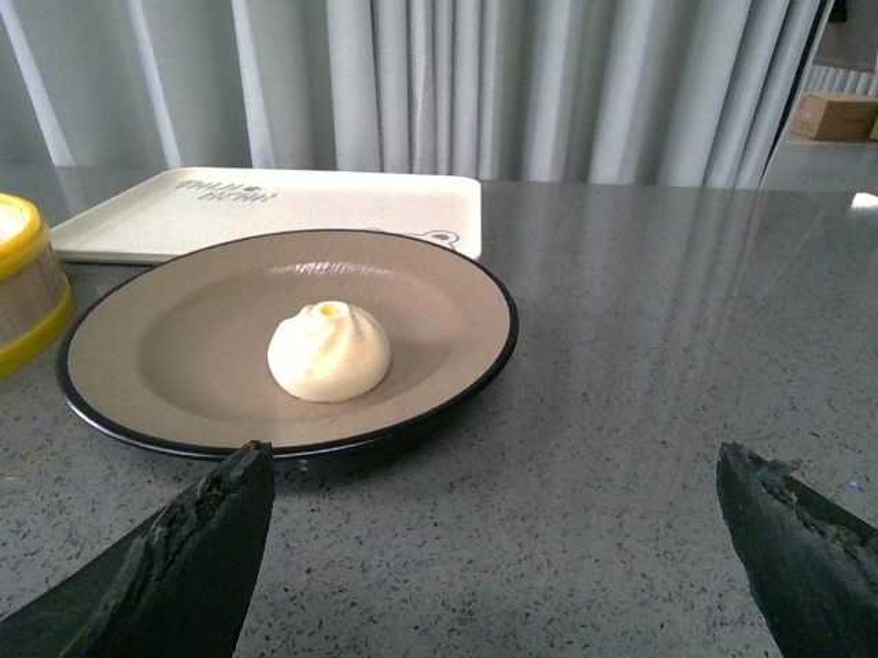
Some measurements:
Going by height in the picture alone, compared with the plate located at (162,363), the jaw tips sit lower.
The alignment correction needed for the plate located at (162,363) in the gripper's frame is 15 cm left and 8 cm down.
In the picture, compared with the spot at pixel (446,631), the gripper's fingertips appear higher.
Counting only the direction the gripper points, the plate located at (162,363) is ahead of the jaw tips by 16 cm.
